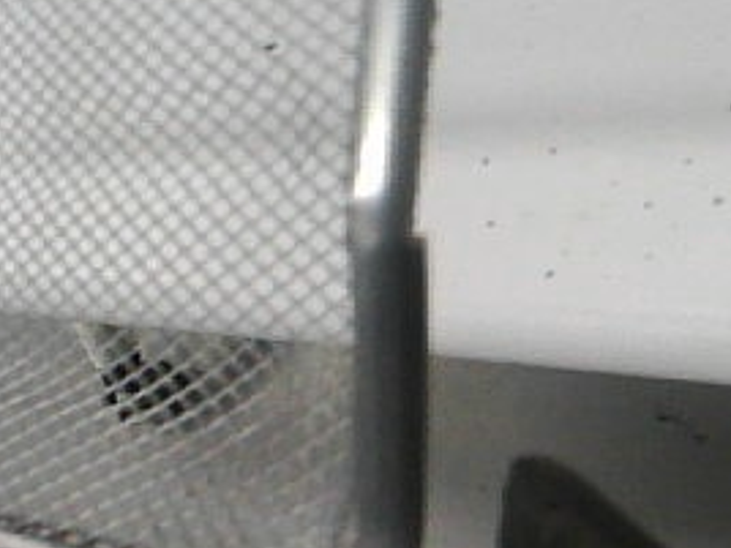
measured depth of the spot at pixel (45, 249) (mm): 333
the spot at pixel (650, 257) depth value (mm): 238
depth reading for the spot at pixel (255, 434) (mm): 234
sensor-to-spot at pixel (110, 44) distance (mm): 331
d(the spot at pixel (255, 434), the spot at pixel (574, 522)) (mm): 137
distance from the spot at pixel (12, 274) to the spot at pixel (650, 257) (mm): 171
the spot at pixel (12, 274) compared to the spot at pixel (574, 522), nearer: spot at pixel (574, 522)
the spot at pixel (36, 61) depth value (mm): 348
